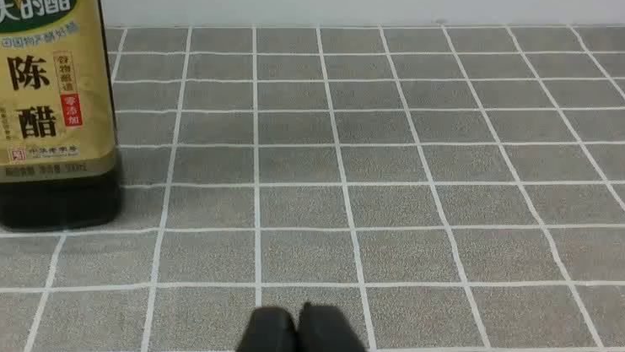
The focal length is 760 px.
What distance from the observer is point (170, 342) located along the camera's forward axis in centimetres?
33.5

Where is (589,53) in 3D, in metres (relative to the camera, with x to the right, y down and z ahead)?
(0.199, -0.088, 0.568)

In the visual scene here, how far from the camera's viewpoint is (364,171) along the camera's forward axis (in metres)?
0.44

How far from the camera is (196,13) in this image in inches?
22.44

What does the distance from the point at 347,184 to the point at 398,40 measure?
17.9cm

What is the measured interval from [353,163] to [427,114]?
2.94 inches

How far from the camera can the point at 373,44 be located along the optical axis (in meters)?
0.56

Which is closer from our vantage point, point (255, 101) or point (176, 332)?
point (176, 332)

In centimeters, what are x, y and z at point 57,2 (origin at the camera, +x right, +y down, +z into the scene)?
(-10.4, -7.1, 30.5)

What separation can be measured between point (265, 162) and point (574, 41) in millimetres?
275

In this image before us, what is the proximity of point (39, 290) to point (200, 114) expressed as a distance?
0.17 metres

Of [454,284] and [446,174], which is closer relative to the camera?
[454,284]

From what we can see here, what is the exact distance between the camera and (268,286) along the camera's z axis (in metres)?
0.37

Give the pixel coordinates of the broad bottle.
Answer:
(23, 59)

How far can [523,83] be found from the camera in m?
0.53

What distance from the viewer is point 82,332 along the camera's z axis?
336 mm

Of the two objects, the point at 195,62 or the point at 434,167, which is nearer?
the point at 434,167

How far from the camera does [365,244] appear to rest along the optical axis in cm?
39.4
